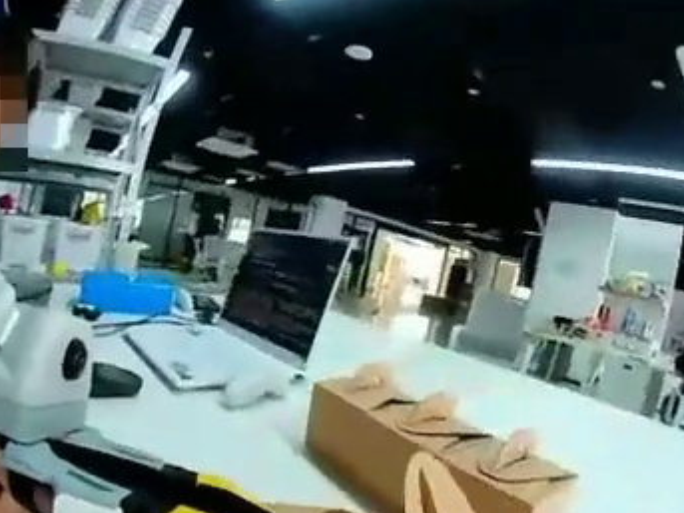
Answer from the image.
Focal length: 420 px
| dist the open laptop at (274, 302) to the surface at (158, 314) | 0.39 meters |
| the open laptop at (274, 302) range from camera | 0.84 meters |
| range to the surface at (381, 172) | 5.69 meters |
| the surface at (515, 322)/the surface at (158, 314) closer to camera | The surface at (158, 314) |
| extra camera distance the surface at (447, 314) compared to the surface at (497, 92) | 1.81 meters |
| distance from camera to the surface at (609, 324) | 3.32 meters |
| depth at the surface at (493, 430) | 0.61 meters |
